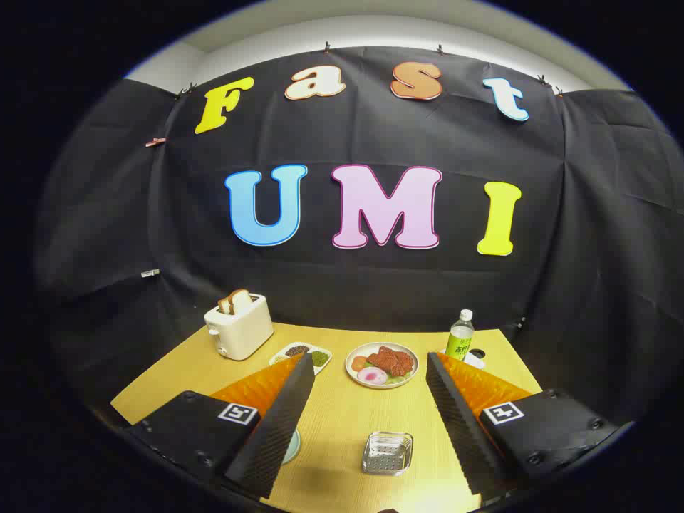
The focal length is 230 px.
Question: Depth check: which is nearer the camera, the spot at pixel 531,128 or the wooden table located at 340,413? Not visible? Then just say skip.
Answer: wooden table located at 340,413

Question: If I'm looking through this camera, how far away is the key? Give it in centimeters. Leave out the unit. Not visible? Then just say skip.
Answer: skip

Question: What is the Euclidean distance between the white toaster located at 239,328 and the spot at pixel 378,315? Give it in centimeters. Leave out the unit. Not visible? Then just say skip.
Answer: 49

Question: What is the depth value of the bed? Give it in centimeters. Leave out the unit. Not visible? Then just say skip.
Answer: skip

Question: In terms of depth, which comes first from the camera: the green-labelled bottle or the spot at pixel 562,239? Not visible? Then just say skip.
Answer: green-labelled bottle

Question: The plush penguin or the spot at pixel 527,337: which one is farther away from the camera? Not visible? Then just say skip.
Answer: skip

